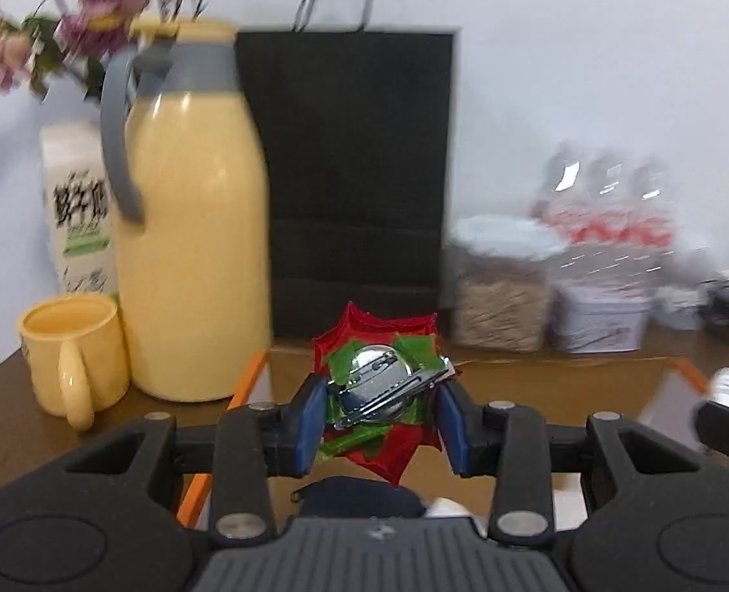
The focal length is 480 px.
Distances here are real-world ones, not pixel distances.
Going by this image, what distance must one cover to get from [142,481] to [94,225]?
1.459 feet

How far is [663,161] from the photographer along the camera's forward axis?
1.726ft

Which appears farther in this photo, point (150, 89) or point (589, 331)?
point (589, 331)

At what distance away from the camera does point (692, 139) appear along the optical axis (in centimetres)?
53.1

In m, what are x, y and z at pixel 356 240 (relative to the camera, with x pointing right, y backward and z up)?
(-0.009, -0.483, 0.056)

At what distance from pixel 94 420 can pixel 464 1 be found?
588 mm

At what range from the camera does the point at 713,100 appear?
0.507m

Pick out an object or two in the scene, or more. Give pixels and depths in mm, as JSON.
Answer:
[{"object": "yellow thermos jug", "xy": [191, 249], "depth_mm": 347}, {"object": "fabric flower brooch", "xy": [378, 394], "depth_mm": 138}, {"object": "open cardboard box", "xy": [252, 385], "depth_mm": 296}]

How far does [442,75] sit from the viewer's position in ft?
1.365

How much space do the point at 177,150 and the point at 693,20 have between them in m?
0.669

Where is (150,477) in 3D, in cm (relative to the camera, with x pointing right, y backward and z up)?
(-3.7, -7.3, -3.1)

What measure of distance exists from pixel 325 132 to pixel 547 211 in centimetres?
28.0

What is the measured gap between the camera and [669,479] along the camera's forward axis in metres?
0.063

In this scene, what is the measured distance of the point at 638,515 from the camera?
0.057 meters

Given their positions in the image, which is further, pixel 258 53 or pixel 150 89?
pixel 258 53

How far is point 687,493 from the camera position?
0.192 ft

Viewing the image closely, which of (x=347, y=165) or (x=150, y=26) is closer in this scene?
(x=150, y=26)

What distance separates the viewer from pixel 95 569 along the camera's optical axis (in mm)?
47
